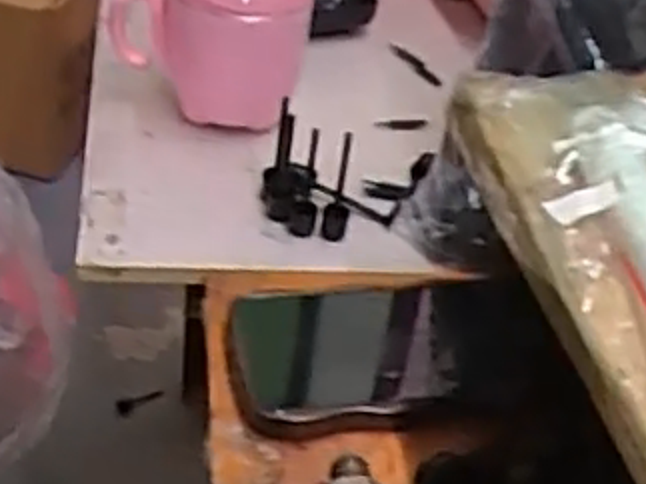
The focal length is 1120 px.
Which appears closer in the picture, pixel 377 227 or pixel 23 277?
pixel 377 227

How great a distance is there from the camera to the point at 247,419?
18.98 inches

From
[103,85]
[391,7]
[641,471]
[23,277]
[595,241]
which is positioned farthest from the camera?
[23,277]

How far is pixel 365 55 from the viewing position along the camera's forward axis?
29.35 inches

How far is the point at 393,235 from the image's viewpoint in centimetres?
59.7

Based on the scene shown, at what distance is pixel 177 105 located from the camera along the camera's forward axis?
654 millimetres

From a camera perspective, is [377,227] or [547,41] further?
[377,227]

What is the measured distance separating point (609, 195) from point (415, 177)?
254mm

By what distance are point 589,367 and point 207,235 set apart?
27.2 centimetres

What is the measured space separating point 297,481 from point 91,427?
986mm

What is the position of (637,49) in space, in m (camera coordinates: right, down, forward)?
(0.139, -0.085, 0.497)

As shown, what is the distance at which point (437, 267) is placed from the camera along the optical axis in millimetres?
579

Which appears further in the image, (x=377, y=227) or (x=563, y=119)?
(x=377, y=227)

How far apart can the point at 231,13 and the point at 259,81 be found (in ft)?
0.154

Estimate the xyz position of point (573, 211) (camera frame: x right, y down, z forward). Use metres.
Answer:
(0.085, -0.011, 0.386)

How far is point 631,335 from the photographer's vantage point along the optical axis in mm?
342

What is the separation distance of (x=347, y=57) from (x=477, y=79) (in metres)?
0.295

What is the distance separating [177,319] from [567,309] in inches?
48.70

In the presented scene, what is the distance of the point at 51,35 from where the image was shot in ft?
5.048

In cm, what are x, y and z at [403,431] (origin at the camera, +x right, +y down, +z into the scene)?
(3.4, 8.1, 48.7)

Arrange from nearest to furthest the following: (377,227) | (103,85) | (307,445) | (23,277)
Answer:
(307,445)
(377,227)
(103,85)
(23,277)

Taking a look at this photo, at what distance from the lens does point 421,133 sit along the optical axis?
672 millimetres

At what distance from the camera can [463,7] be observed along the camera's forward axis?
0.825 m
